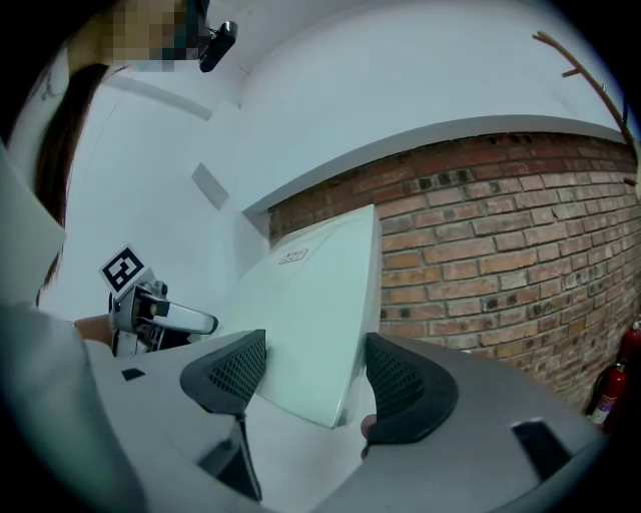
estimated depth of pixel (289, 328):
10.2 centimetres
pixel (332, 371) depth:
6.8 centimetres
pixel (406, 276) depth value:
44.4 centimetres
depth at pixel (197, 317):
14.0 centimetres
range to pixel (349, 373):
6.4 centimetres
